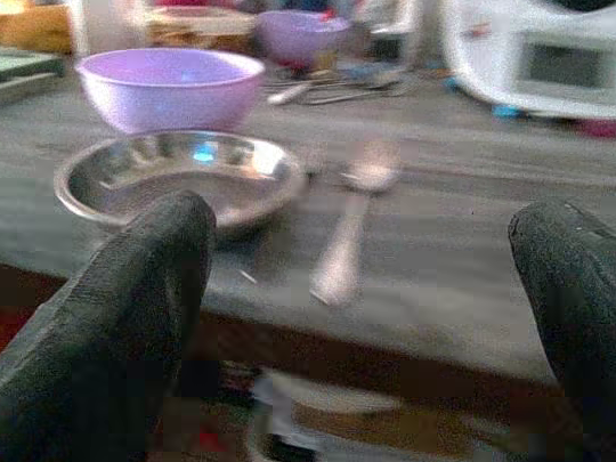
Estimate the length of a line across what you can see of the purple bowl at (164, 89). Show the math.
Actual span: about 12.8 cm
Opposite edges: (86, 92), (260, 87)
Apparent span = sqrt((260 - 86)^2 + (92 - 87)^2) = 174 px
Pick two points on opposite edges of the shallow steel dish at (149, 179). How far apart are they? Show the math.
Actual span: about 13.5 cm
Opposite edges: (57, 173), (300, 191)
Apparent span = sqrt((300 - 57)^2 + (191 - 173)^2) = 244 px
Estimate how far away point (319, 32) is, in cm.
63.8
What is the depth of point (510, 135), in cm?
48.0
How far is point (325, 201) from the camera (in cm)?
30.3
